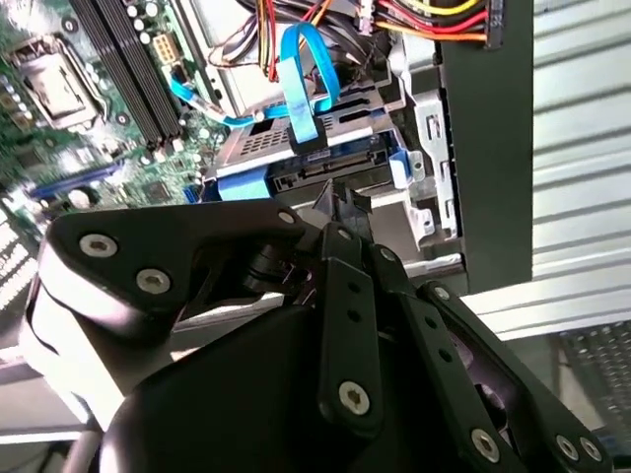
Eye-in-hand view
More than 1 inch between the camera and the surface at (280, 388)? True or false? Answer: true
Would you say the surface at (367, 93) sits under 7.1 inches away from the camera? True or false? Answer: false
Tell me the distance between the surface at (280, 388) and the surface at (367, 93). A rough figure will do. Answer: 9 inches
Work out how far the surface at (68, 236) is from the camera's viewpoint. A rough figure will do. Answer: 3 inches
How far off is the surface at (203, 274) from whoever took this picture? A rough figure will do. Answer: 4 inches
